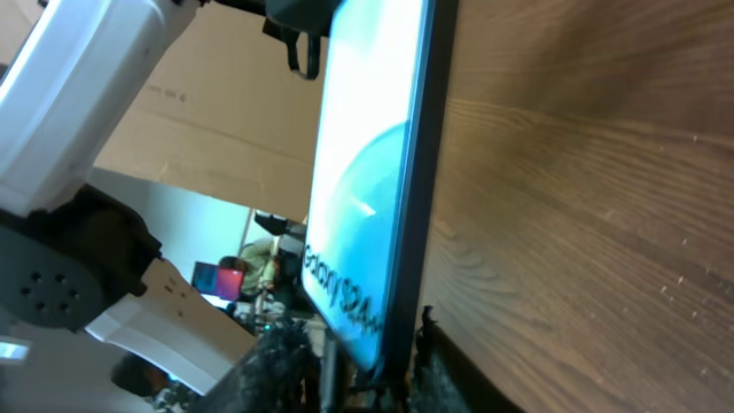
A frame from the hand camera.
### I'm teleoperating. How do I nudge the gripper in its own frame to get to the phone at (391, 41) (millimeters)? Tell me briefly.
Head 6 mm right, 70 mm up and 22 mm forward.

